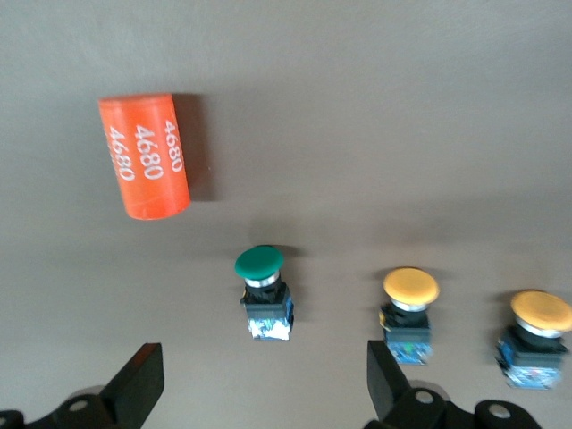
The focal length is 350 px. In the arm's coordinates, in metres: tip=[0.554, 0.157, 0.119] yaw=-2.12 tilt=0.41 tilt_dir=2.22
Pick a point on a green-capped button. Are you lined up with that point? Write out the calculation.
Green-capped button: pixel (259, 263)
Where the gripper would land: (299, 226)
Offset right in the image ≈ -0.029 m
Offset up in the image ≈ -0.024 m
Image right, in the arm's axes = (cos(yaw), sin(yaw)) = (cos(-2.12), sin(-2.12)) = (-0.522, -0.853)
Image up, in the arm's axes = (-sin(yaw), cos(yaw)) = (0.853, -0.522)
Move = offset right × image right + offset up × image up = -0.029 × (-0.522, -0.853) + (-0.024) × (0.853, -0.522) = (-0.005, 0.037) m
Target = tip + move = (0.554, 0.157) + (-0.005, 0.037) = (0.549, 0.194) m
Length of the move = √((-0.005)² + 0.037²) = 0.037 m
Lined up (within 0.02 m)? 0.037 ≥ 0.02, so no
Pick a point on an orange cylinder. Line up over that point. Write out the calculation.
Orange cylinder: pixel (139, 122)
Where the gripper would land: (299, 226)
Offset right in the image ≈ -0.095 m
Offset up in the image ≈ 0.087 m
Image right, in the arm's axes = (cos(yaw), sin(yaw)) = (cos(-2.12), sin(-2.12)) = (-0.522, -0.853)
Image up, in the arm's axes = (-sin(yaw), cos(yaw)) = (0.853, -0.522)
Move = offset right × image right + offset up × image up = -0.095 × (-0.522, -0.853) + 0.087 × (0.853, -0.522) = (0.124, 0.036) m
Target = tip + move = (0.554, 0.157) + (0.124, 0.036) = (0.678, 0.193) m
Length of the move = √(0.124² + 0.036²) = 0.129 m
Lined up to begin with (within 0.02 m)? 0.129 ≥ 0.02, so no
